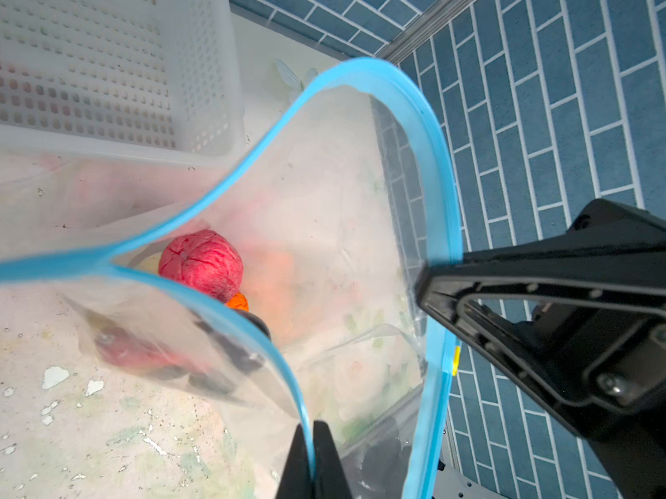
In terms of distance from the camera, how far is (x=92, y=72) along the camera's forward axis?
0.32 m

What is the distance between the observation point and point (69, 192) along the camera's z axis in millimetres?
284

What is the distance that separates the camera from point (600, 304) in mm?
93

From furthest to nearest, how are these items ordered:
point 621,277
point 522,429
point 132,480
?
point 522,429 > point 132,480 > point 621,277

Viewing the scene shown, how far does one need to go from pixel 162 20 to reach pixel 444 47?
550 millimetres

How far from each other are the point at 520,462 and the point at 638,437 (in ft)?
2.38

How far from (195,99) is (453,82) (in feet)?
1.78

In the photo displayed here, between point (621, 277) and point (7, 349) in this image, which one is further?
point (7, 349)

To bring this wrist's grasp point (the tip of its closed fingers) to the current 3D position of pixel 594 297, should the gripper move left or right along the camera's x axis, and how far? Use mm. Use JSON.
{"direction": "right", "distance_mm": 90}

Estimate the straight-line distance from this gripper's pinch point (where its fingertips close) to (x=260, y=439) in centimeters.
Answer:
34.2

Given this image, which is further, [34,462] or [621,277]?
[34,462]

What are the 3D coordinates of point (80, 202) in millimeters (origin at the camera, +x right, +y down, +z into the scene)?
(-278, -49, 289)

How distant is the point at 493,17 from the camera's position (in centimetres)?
58.9

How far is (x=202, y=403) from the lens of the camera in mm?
335

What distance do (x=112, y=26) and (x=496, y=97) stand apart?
0.64 metres

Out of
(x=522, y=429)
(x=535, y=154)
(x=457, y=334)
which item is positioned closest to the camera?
(x=457, y=334)

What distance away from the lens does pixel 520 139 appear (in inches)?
22.48

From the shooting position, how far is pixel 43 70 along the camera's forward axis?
0.29 metres

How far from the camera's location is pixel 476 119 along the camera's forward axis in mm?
620

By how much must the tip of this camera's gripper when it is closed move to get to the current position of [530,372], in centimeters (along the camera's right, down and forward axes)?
(8.1, -1.6, 1.7)

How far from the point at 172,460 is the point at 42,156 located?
346 millimetres

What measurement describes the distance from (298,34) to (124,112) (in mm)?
398

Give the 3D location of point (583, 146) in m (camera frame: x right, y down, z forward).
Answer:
(0.410, -0.155, 0.513)

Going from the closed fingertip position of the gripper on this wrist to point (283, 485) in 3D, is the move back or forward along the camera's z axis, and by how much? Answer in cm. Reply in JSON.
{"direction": "back", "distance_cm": 2.7}

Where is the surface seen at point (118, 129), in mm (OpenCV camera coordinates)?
(-257, -133, 325)

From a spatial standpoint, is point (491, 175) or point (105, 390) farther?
point (491, 175)

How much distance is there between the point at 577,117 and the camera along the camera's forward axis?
20.33 inches
